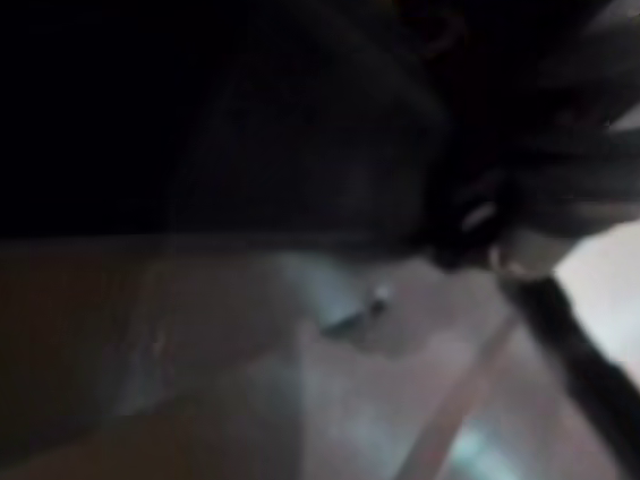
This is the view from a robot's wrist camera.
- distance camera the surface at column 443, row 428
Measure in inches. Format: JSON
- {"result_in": 4}
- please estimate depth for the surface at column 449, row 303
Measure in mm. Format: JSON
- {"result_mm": 111}
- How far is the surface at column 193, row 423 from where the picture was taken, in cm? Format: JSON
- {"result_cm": 5}
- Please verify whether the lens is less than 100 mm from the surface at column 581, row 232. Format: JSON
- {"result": true}
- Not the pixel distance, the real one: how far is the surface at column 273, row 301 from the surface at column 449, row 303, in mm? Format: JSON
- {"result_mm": 67}
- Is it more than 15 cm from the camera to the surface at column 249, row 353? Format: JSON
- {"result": false}
